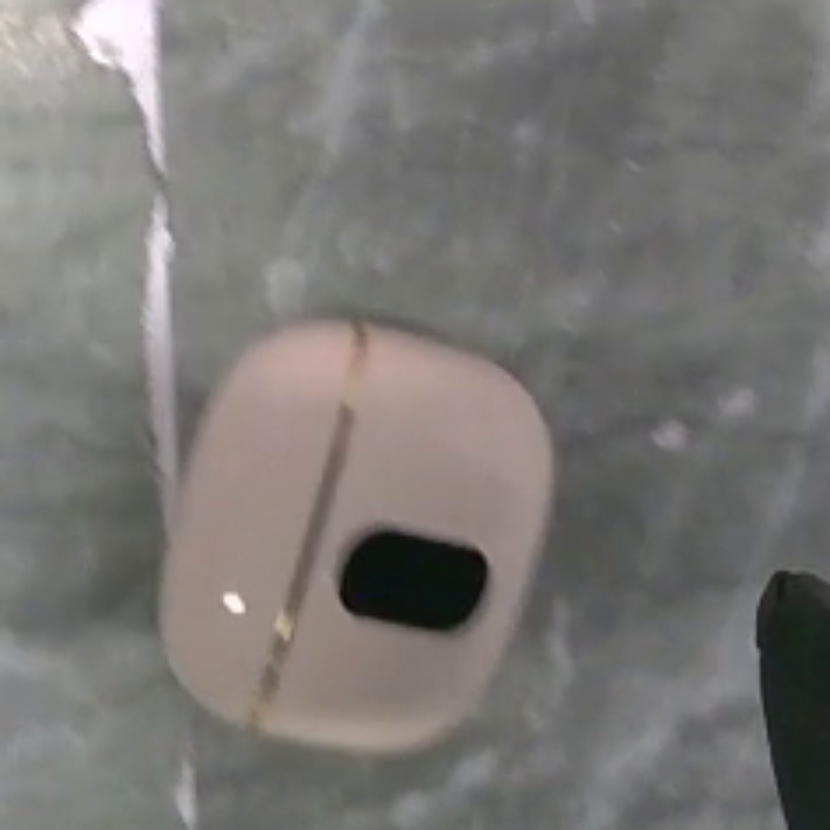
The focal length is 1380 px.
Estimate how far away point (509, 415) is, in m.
0.167
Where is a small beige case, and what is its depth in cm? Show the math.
Position in the image: (362, 509)
Endpoints: (305, 739), (406, 335)
Apparent size = √((406 - 305)² + (739 - 335)²) = 416 px
Physical size ≈ 5.2 cm
Depth = focal length × physical size / apparent size = 1380 × 5.2 / 416 = 17.2 cm
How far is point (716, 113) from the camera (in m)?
0.181
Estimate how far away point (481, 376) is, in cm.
16.8
